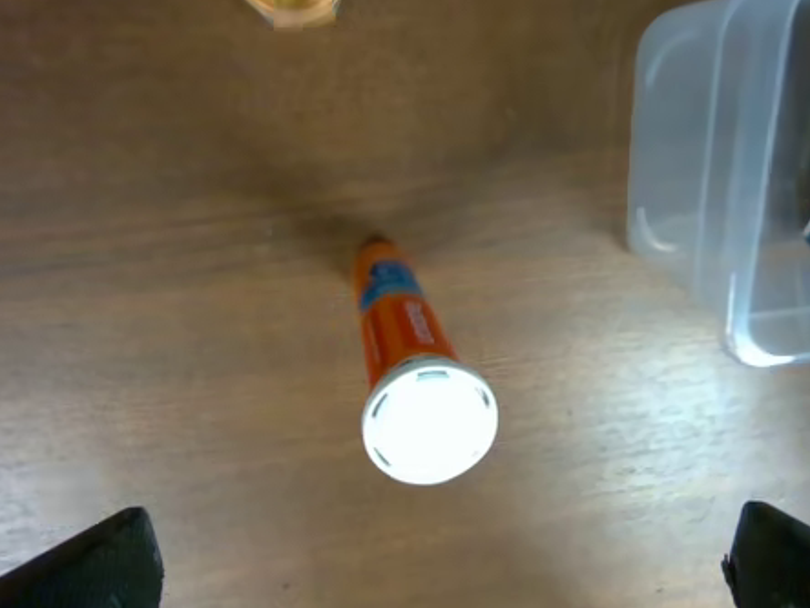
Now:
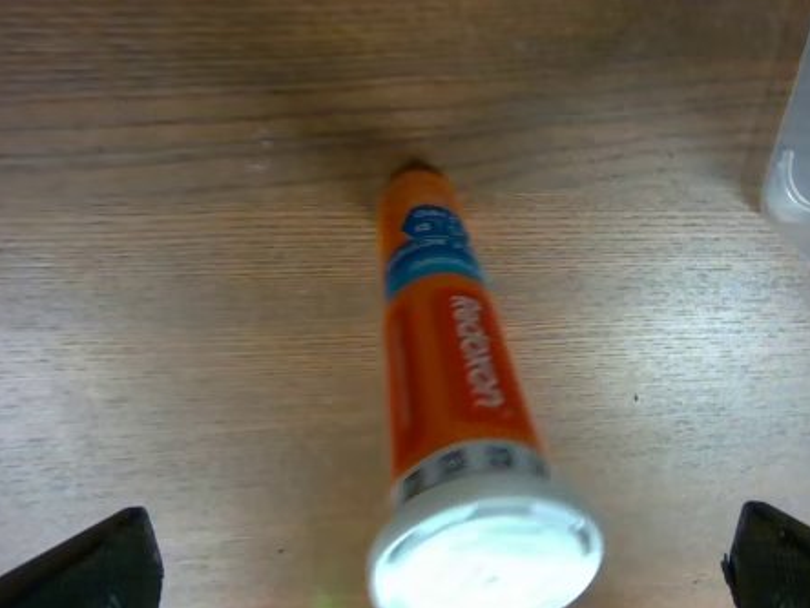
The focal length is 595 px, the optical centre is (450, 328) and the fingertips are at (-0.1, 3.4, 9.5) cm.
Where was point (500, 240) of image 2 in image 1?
[444, 290]
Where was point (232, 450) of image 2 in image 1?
[243, 486]
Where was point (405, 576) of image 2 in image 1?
[383, 423]
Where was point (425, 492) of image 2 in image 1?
[391, 375]
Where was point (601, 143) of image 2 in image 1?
[506, 213]
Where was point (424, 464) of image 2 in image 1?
[389, 368]
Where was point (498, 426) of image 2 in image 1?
[433, 349]
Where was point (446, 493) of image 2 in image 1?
[399, 371]
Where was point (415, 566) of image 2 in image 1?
[389, 416]
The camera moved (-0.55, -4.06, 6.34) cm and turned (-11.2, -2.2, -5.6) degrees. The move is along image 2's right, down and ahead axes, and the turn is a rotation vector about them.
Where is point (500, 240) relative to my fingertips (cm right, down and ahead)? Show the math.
Match in image 1: (444, 290)
Lens distortion: small
Corrected for the turn = (444, 290) rotated by (11.2, 2.2, 5.6) degrees = (477, 171)
Parallax in y = 171 - 240 = -69 px
Pixels from centre = 171 - 328 = -157 px
Depth = (focal length * move down - pixels from centre * move ahead) / parallax = (595 * (-4.06) - (-157) * 6.34) / (-69) = (-2415.7 - (-995.38)) / (-69) = -1420.32 / (-69) = 20.6 cm
Right of the camera = (x - centre x) * depth / focal length = (500 - 450) * 20.6 / 595 = 1.7 cm
Down from the camera = (y - centre y) * depth / focal length = (240 - 328) * 20.6 / 595 = -3.0 cm
Offset = (right, down, depth) - fingertips = (1.7, -3.0, 20.6) - (-0.1, 3.4, 9.5) = (1.8, -6.4, 11.1) cm
If I closed now, would that point be between the fingertips? no
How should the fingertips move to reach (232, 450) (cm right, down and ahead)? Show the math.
Match in image 1: (243, 486)
Lens distortion: small
Corrected for the turn = (243, 486) rotated by (11.2, 2.2, 5.6) degrees = (266, 346)
Parallax in y = 346 - 450 = -104 px
Pixels from centre = 346 - 328 = 18 px
Depth = (focal length * move down - pixels from centre * move ahead) / parallax = (595 * (-4.06) - 18 * 6.34) / (-104) = (-2415.7 - 114.12) / (-104) = -2529.82 / (-104) = 24.3 cm
Right of the camera = (x - centre x) * depth / focal length = (232 - 450) * 24.3 / 595 = -8.9 cm
Down from the camera = (y - centre y) * depth / focal length = (450 - 328) * 24.3 / 595 = 5.0 cm
Offset = (right, down, depth) - fingertips = (-8.9, 5.0, 24.3) - (-0.1, 3.4, 9.5) = (-8.8, 1.6, 14.8) cm
If I closed now, would that point be between the fingertips? no
